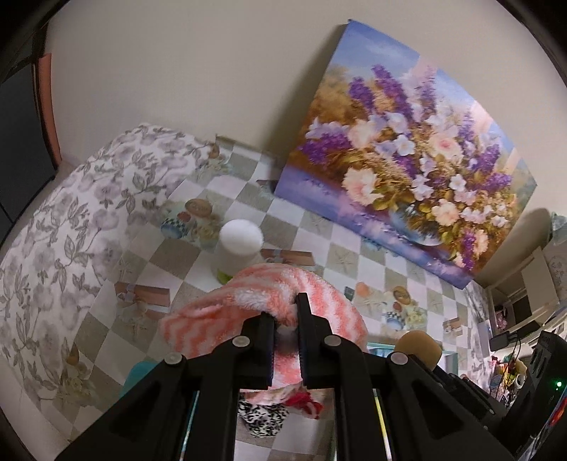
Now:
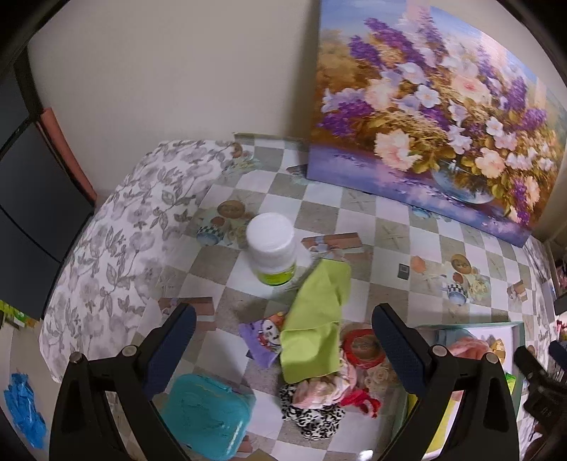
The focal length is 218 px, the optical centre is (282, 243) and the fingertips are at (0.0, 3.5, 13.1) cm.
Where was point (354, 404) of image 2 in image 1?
[297, 405]
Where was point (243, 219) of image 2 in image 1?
[209, 219]
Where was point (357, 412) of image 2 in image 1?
[299, 414]
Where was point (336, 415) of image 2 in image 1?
[281, 414]
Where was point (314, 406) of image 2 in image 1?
[264, 402]
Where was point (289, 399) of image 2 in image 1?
[242, 395]
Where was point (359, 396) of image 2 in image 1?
[303, 399]
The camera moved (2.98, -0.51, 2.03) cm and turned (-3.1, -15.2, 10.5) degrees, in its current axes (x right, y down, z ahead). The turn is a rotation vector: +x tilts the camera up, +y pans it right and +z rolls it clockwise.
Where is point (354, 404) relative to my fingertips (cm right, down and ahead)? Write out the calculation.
In image 1: (297, 405)
Lens distortion: too large to triangulate
Estimated depth ≈ 19.1 cm
Right of the camera ≈ 8.2 cm
Down from the camera ≈ 18.5 cm
From the fingertips = (right, down, depth) − fingertips = (8.2, 18.5, 19.1) − (0.0, 3.5, 13.1) = (8.2, 15.0, 6.0) cm
Between the fingers? no
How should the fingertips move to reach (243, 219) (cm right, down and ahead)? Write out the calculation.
In image 1: (209, 219)
Lens distortion: too large to triangulate
Estimated depth ≈ 36.3 cm
Right of the camera = (x − centre x) × depth / focal length = (243 − 282) × 36.3 / 218 = -6.5 cm
Down from the camera = (y − centre y) × depth / focal length = (219 − 243) × 36.3 / 218 = -4.0 cm
From the fingertips = (right, down, depth) − fingertips = (-6.5, -4.0, 36.3) − (0.0, 3.5, 13.1) = (-6.5, -7.5, 23.2) cm
Between the fingers? no
